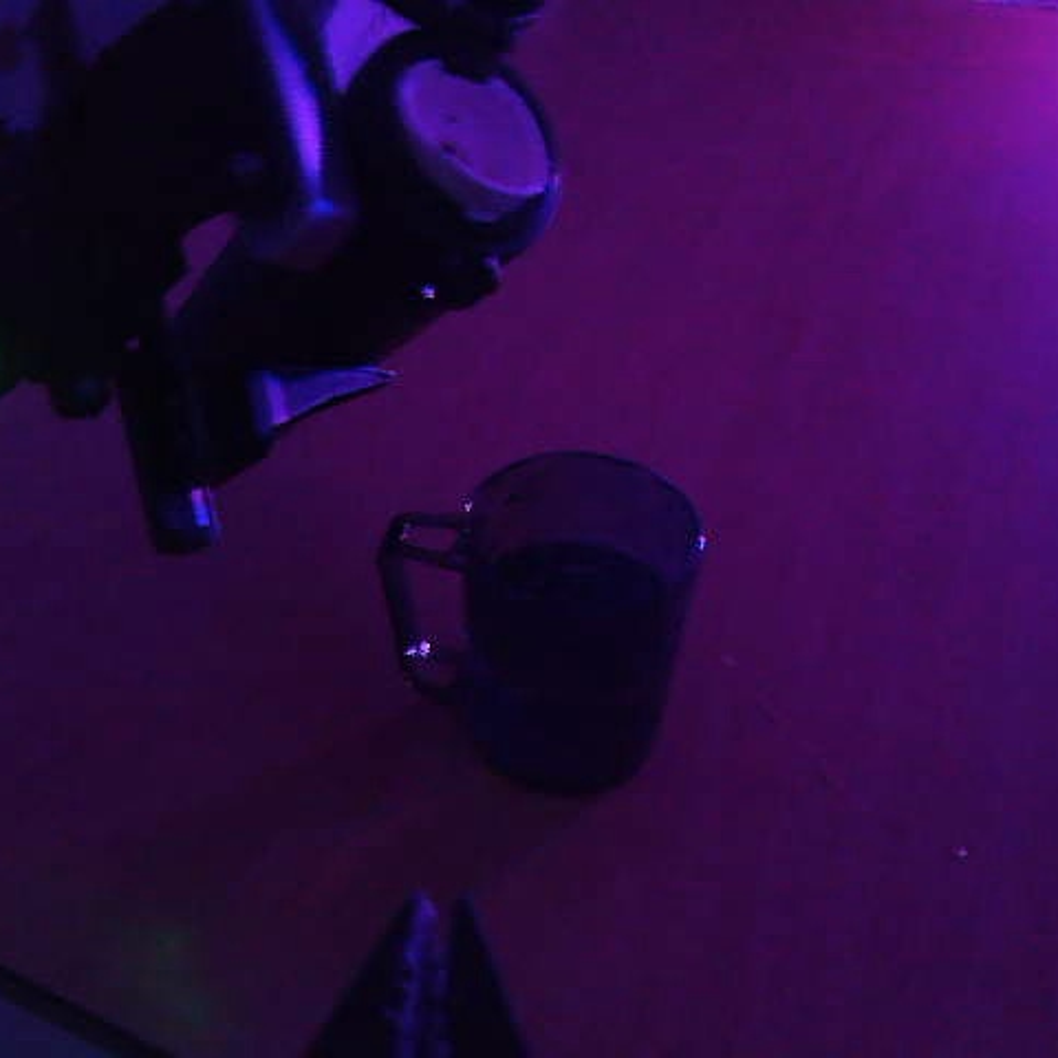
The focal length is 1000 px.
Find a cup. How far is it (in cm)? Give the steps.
Position in the image: (576, 549)
Edge pixels: (489, 762), (565, 452)
Span in pixels = sqrt((565 - 489)^2 + (762 - 452)^2) = 319 px
Real span ≈ 11.4 cm
Distance = focal length * real span / span in pixels = 1000 * 11.4 / 319 = 35.7 cm
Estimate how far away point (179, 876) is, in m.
0.335
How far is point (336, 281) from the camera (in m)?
0.273
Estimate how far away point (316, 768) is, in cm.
36.7
